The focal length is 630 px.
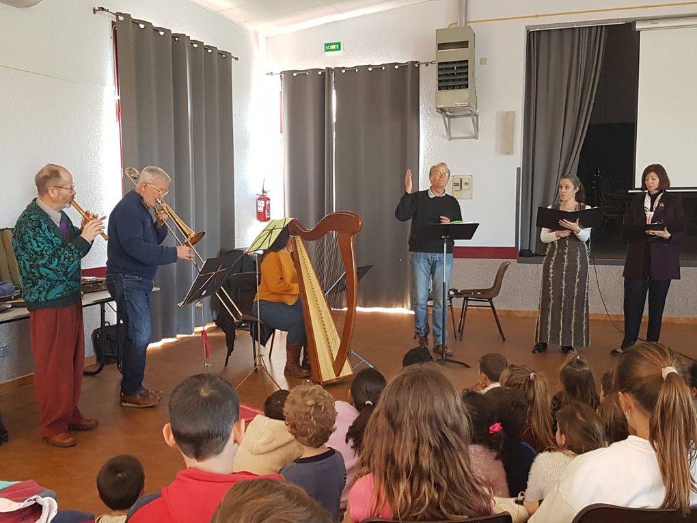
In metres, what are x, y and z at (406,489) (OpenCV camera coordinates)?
(0.13, 0.49, 1.38)

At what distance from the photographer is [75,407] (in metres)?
3.51

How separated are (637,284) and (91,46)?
15.2ft

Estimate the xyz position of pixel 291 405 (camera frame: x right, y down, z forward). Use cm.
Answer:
(-18, 46, 205)

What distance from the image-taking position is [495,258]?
22.5 feet

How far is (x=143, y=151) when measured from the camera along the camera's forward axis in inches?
207

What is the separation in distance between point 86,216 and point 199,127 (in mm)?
2845

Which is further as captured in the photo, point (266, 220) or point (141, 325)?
point (266, 220)

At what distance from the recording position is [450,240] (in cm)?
492

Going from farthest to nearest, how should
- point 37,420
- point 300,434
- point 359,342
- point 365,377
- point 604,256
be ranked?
point 604,256, point 359,342, point 37,420, point 365,377, point 300,434

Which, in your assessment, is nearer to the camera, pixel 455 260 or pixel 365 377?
pixel 365 377

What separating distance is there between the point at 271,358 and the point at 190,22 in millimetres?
3312

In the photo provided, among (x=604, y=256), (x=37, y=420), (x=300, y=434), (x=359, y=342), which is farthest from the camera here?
(x=604, y=256)

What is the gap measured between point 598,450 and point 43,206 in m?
2.88

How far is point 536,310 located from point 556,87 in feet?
7.81

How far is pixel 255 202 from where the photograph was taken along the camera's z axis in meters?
7.30

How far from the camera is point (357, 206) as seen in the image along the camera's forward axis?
7.17 meters

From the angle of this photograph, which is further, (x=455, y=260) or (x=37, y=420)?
(x=455, y=260)

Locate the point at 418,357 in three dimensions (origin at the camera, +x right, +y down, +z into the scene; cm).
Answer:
(34, 47, 309)

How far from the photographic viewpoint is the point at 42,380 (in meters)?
3.30

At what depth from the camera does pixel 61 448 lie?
3.29 meters

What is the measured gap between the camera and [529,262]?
22.2 ft

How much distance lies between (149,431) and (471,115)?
4.65 metres
